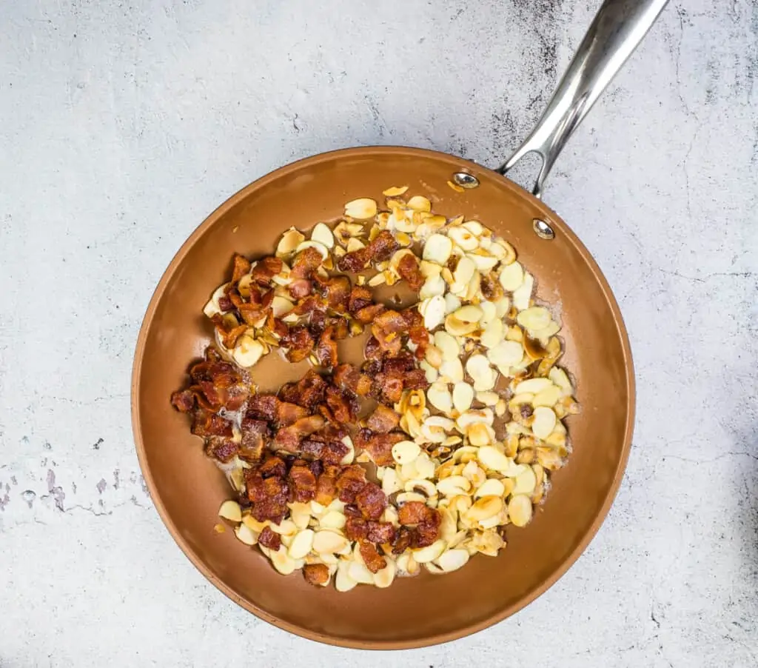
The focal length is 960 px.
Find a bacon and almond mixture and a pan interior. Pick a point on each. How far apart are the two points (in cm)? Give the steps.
Bacon and almond mixture: pixel (408, 381), depth ≈ 50.2 cm
Pan interior: pixel (209, 485), depth ≈ 51.9 cm
Gap in the image plane ≈ 12.1 cm
Depth gap = 51.9 − 50.2 = 1.7 cm
Total distance = √(gap in the image plane² + depth gap²) = √(12.1² + 1.7²) = 12.2 cm
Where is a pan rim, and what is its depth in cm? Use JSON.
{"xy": [335, 638], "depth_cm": 48.4}
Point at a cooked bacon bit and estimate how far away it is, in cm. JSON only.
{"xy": [297, 432], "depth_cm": 49.9}
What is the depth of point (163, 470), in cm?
50.1
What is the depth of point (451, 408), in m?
0.511
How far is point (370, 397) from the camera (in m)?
0.509
